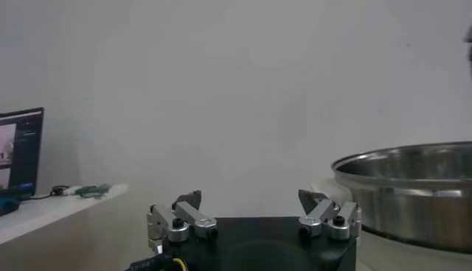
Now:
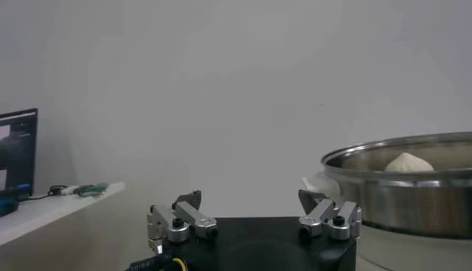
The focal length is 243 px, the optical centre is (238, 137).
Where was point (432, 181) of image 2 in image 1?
[453, 191]
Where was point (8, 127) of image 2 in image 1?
[13, 125]
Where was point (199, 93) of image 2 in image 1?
[205, 95]
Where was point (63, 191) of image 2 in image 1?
[65, 191]
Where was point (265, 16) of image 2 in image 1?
[273, 18]
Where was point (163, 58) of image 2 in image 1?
[169, 59]
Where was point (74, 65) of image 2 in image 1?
[80, 65]
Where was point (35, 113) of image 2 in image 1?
[41, 112]
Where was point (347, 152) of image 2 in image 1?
[359, 159]
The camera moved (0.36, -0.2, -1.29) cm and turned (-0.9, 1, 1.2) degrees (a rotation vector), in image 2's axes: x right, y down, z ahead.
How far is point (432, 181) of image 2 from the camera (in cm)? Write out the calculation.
Same point in image 1: (453, 191)
Lens distortion: small
Without the rotation = (453, 191) rotated by (0.9, -1, -1.2) degrees = (446, 182)
Parallax in x = 446 - 432 = 14 px
Pixels from centre = 446 - 238 = 208 px
Depth = (focal length · move right - pixels from centre · move ahead) / parallax = (243 · 0.36 - 208 · (-1.29)) / 14 = (87.48 - (-268.32)) / 14 = 355.8 / 14 = 25.4 cm
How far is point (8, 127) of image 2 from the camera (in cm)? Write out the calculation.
Same point in image 1: (13, 125)
Lens distortion: small
Without the rotation = (13, 125) rotated by (0.9, -1, -1.2) degrees = (5, 126)
Parallax in x = 5 - 8 = -3 px, too small to triangulate
Depth ≈ 68.1 cm
